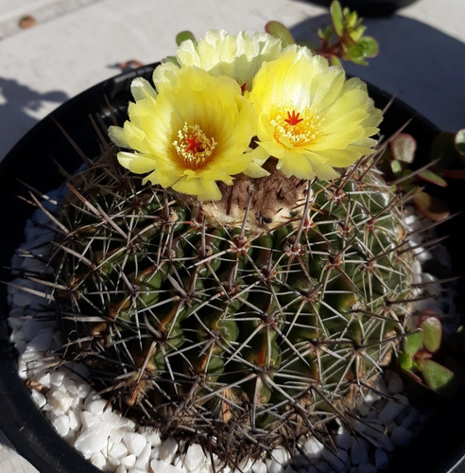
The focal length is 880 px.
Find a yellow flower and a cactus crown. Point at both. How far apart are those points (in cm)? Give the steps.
Yellow flower: at (188, 133), depth: about 28.6 cm
Cactus crown: at (234, 302), depth: about 29.5 cm
Difference in the image plane: about 5.7 cm
Depth difference = 29.5 - 28.6 = 0.9 cm
Total distance = sqrt(difference in the image plane^2 + depth difference^2) = sqrt(5.7^2 + 0.9^2) = 5.8 cm
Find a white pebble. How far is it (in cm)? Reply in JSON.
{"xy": [93, 439], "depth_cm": 34.0}
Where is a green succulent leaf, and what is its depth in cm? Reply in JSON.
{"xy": [444, 149], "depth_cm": 39.6}
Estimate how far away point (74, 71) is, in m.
0.503
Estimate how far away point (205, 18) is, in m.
0.536
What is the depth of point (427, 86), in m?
0.511
